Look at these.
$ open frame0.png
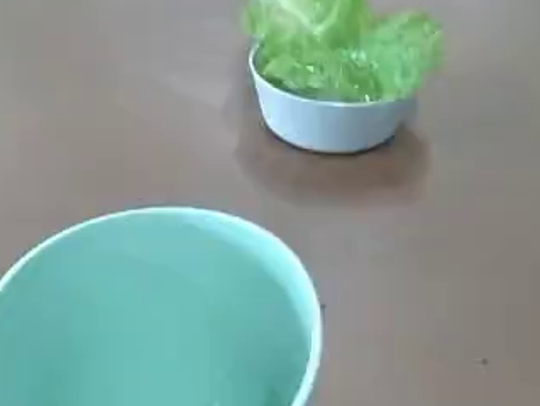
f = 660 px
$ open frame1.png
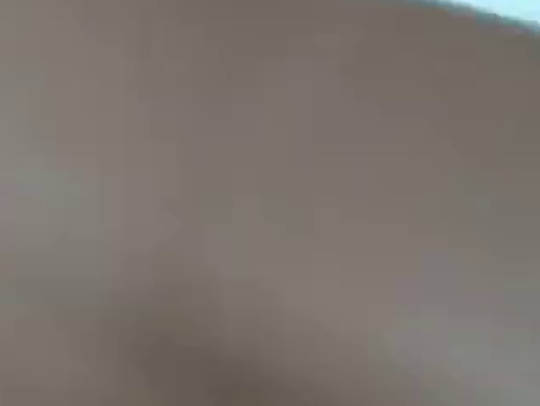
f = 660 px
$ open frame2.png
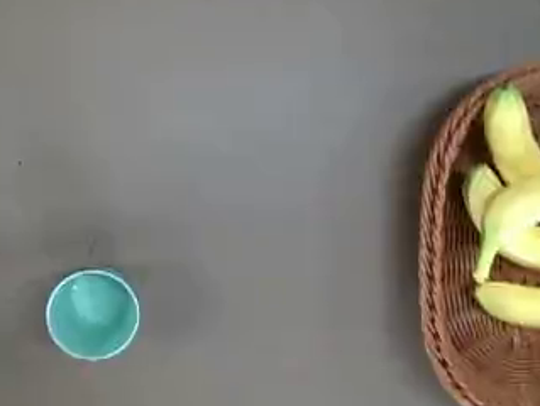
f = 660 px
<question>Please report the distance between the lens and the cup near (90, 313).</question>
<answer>0.581 meters</answer>
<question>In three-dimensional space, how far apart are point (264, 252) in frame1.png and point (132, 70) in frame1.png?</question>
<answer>0.155 meters</answer>
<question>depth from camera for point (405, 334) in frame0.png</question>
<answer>0.332 meters</answer>
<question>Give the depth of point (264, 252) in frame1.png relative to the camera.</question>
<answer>0.377 meters</answer>
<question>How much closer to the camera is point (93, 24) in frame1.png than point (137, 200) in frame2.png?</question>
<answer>0.169 meters</answer>
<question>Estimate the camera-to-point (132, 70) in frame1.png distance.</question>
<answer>0.431 meters</answer>
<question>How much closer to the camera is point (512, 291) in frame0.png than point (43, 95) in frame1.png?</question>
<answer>0.081 meters</answer>
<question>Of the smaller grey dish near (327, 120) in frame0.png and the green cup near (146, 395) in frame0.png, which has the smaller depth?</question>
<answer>the green cup</answer>
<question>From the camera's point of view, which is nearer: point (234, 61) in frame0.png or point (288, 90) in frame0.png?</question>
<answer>point (288, 90) in frame0.png</answer>
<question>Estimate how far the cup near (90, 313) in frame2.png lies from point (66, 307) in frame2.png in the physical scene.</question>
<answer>0.022 meters</answer>
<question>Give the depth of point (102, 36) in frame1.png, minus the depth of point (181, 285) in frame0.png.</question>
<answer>0.292 meters</answer>
